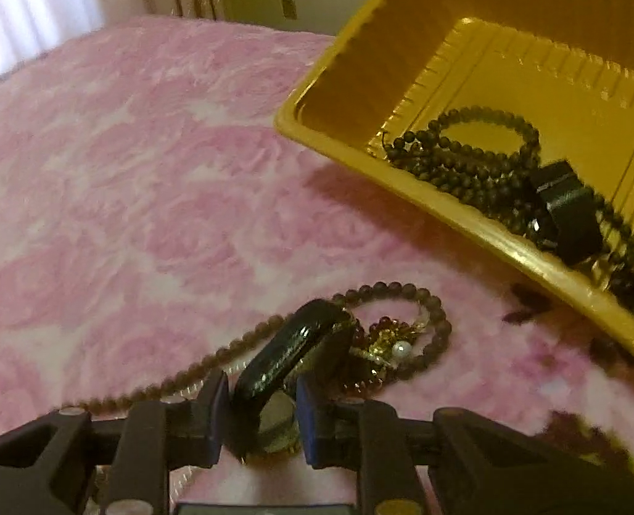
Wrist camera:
From this vantage point, how far off is point x=409, y=256? No need to be exact. Tell me briefly.
Answer:
0.25 meters.
Can you tell how far point x=315, y=162 is from the camera? No need to be exact. Tell me briefly.
Answer:
About 0.34 meters.
Point to the bedspread. Not visible? Then just say 'missing'.
Answer:
x=29, y=222
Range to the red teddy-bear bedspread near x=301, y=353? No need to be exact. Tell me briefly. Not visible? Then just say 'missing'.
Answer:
missing
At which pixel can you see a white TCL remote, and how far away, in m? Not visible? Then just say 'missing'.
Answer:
missing
